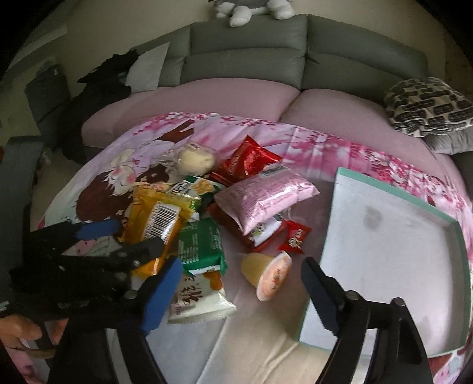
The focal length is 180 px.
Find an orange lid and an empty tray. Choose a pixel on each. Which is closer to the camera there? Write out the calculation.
Orange lid: pixel (266, 273), depth ~ 14.2 cm
Empty tray: pixel (393, 251), depth ~ 16.5 cm
Depths: 14.2 < 16.5
Closer to the camera: orange lid
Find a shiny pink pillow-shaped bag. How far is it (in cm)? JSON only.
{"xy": [263, 199], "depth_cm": 16.5}
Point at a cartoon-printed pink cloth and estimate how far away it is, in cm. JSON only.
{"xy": [310, 148], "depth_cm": 30.8}
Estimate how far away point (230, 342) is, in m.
0.132
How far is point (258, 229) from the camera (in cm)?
18.2
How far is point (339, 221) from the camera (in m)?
0.204
